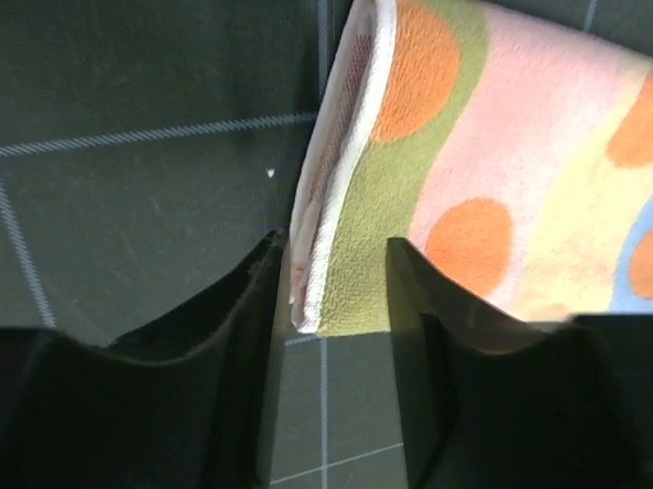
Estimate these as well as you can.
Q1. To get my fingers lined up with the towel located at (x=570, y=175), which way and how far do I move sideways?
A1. My estimate is 9.2 centimeters to the right.

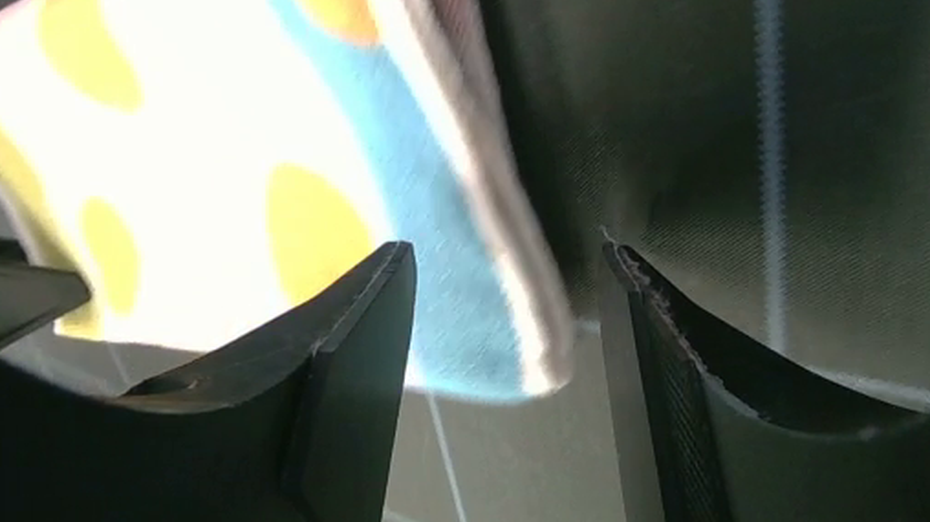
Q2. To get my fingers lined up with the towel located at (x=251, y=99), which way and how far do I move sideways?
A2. My estimate is 6.3 centimeters to the left.

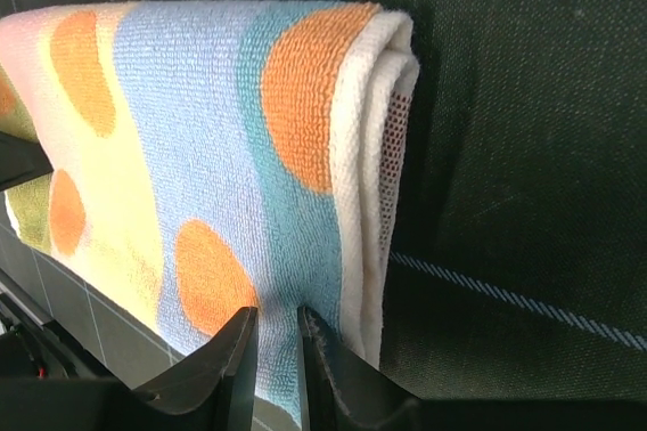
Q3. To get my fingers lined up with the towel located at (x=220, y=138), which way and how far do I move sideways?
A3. My estimate is 1.6 centimeters to the left.

